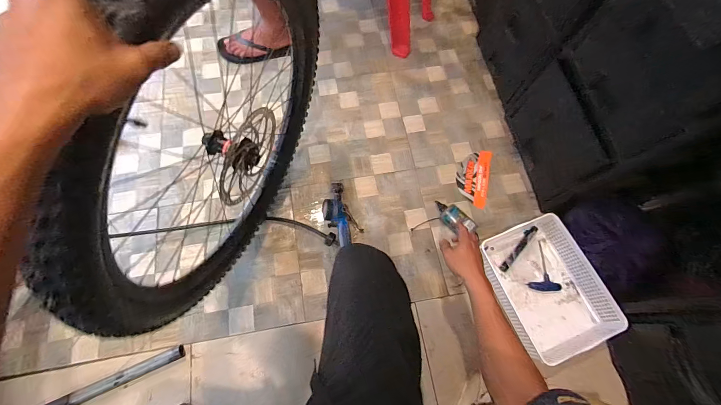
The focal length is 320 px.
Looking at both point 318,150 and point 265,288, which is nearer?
point 265,288

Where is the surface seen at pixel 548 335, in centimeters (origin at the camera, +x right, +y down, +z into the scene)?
(49.6, 35.0, 83.6)

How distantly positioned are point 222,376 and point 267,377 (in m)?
0.115

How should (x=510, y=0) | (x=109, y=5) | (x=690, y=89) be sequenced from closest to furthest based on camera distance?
(x=109, y=5) < (x=690, y=89) < (x=510, y=0)

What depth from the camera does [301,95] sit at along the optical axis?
82.1 centimetres

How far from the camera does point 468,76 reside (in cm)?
115.9

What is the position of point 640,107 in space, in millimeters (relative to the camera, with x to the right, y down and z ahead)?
(561, -191, 638)

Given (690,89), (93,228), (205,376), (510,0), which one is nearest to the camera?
(93,228)

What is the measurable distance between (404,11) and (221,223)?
89.1 centimetres

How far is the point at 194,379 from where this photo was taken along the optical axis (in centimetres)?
80.1

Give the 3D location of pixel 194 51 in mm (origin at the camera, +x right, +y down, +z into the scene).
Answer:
(-609, -555, 1167)

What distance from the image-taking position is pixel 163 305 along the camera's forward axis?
1.855 feet

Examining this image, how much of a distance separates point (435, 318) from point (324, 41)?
1.039 metres

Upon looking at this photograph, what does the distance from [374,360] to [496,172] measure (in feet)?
2.394

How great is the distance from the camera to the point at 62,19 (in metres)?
0.227

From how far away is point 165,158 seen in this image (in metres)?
1.065

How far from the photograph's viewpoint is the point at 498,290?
2.722ft

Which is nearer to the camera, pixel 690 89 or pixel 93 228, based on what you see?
pixel 93 228

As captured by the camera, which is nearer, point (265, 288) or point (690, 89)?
point (690, 89)

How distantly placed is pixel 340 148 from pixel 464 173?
0.408 meters

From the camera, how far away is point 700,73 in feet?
1.645

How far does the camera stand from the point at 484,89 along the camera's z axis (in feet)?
3.739

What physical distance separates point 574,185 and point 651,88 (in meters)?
0.346
